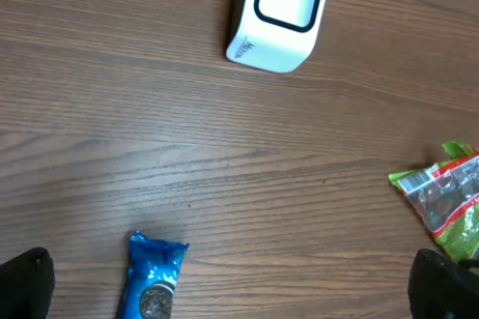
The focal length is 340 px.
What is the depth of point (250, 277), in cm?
37.0
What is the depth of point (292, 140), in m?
0.413
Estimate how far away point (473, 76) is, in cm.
54.4
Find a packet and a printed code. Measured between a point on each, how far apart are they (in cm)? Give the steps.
Packet: at (157, 255), depth ≈ 31.2 cm
Printed code: at (417, 179), depth ≈ 43.6 cm
Difference in the image plane ≈ 31.8 cm
Depth difference = 43.6 - 31.2 = 12.4 cm
Straight-line distance = √(difference in the image plane² + depth difference²) = √(31.8² + 12.4²) = 34.1 cm
